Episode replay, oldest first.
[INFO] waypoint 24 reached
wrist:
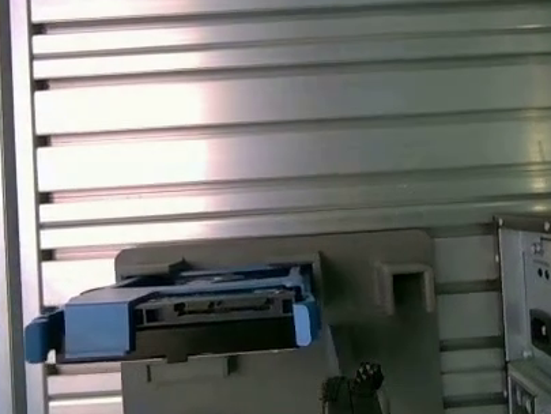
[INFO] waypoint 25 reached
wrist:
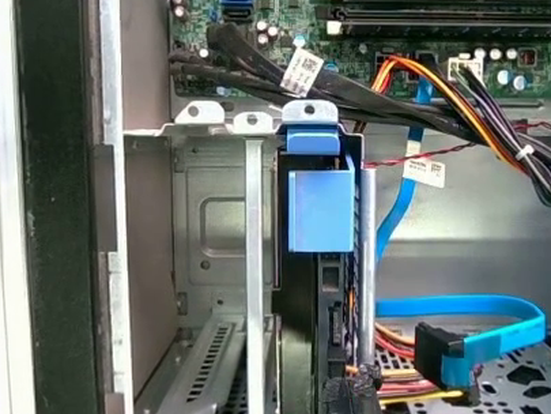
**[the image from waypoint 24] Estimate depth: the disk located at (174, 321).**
Approximately 22.6cm

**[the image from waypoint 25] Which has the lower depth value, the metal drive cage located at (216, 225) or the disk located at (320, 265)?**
The disk

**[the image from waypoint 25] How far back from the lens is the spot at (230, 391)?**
Approximately 24.0cm

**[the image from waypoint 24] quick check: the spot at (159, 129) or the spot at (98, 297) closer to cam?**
The spot at (98, 297)

